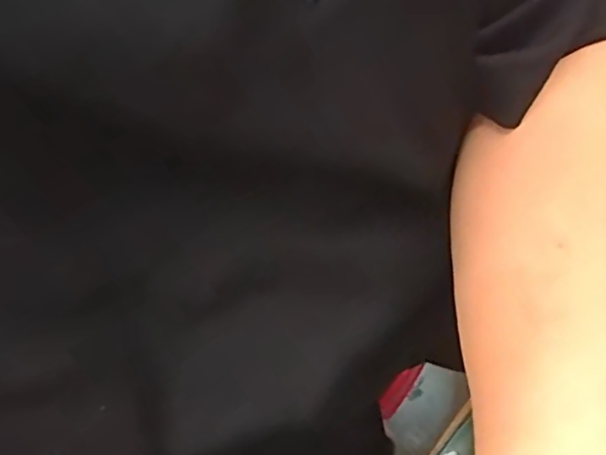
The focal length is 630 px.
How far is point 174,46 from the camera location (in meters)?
0.213

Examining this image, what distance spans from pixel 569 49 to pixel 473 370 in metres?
0.153

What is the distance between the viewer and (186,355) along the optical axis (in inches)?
11.46

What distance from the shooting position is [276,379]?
30.2cm

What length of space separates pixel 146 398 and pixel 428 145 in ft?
0.561

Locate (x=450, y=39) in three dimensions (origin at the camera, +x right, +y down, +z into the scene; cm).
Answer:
(6.3, -7.7, 26.4)

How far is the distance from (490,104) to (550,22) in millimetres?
44

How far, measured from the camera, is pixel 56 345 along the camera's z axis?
0.814 ft

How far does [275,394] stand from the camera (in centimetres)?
30.1

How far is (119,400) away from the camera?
275 millimetres

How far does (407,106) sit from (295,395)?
0.145 metres

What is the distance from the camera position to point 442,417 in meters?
0.990

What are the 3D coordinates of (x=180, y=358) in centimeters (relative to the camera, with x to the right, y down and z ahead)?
(-5.2, 5.9, 29.0)

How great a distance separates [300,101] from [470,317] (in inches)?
4.70

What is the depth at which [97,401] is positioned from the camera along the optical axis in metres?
0.269

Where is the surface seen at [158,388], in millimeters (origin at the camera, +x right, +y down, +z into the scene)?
(-61, 71, 285)

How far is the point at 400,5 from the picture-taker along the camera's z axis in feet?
0.808
